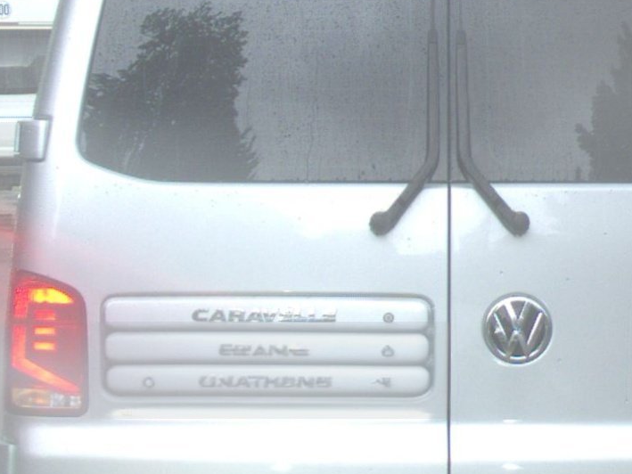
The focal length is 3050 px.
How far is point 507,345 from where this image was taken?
232 inches

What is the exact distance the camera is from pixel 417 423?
5.97m

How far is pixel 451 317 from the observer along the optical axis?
19.3 feet

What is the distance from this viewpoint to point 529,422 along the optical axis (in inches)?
233

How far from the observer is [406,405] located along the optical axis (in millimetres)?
5905

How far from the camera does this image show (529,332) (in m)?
5.90

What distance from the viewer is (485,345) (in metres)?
5.93

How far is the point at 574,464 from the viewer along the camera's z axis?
5.90m
